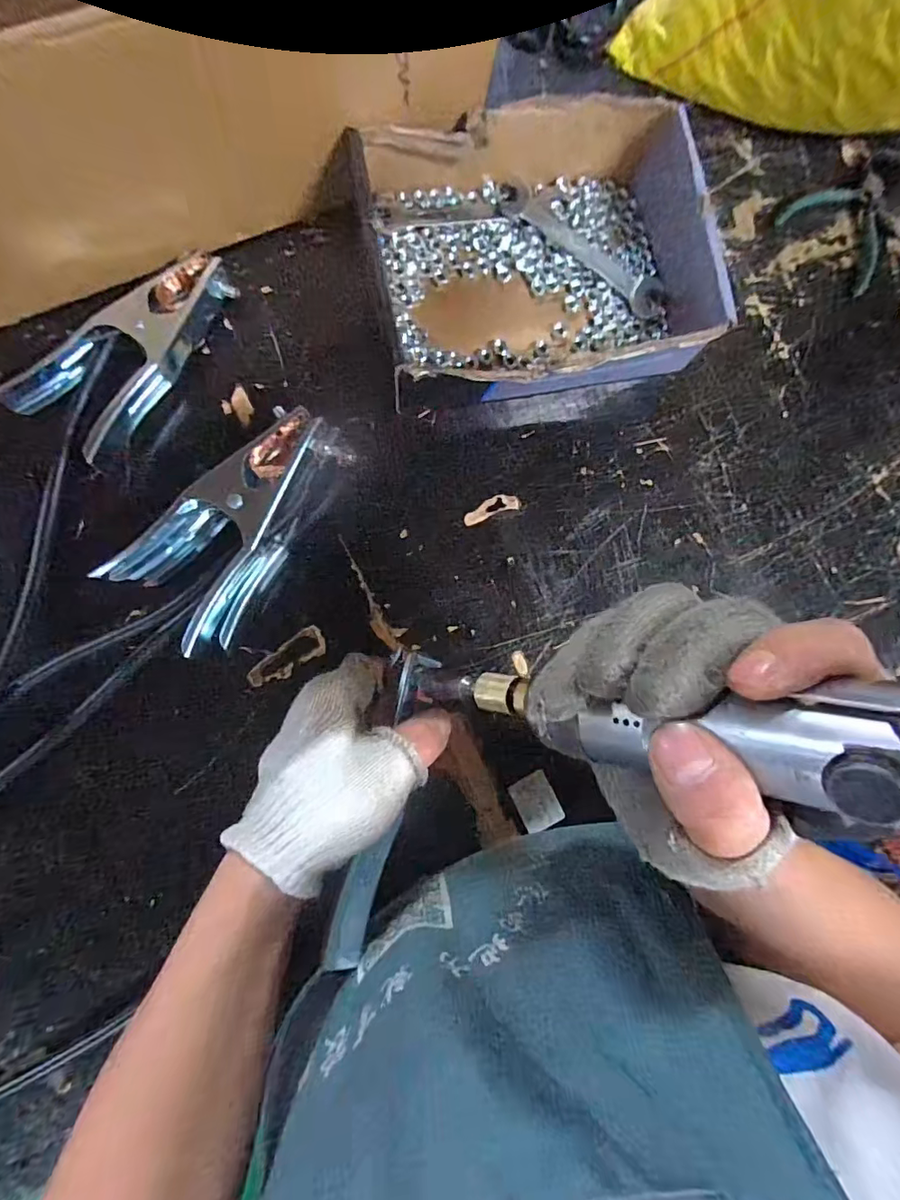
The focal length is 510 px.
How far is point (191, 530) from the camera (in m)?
0.31
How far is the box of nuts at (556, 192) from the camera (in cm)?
37.8
